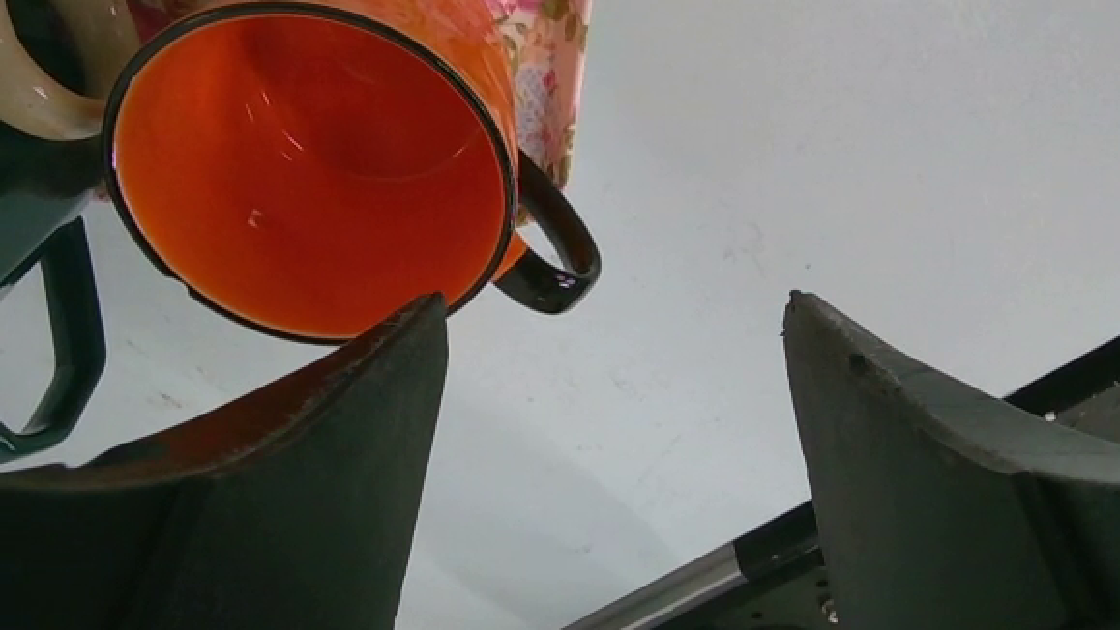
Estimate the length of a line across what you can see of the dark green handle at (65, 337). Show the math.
Real size ≈ 6.0 cm
Edge pixels: (39, 451), (87, 244)
Apparent size = √((87 - 39)² + (451 - 244)²) = 212 px
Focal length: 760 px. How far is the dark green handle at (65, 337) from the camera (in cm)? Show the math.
Depth = focal length · real size / apparent size = 760 · 6.0 / 212 = 21.5 cm
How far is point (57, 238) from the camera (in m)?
0.218
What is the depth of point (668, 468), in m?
0.358
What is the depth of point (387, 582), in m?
0.111
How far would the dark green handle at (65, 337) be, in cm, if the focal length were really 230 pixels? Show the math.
Depth = focal length · real size / apparent size = 230 · 6.0 / 212 = 6.5 cm
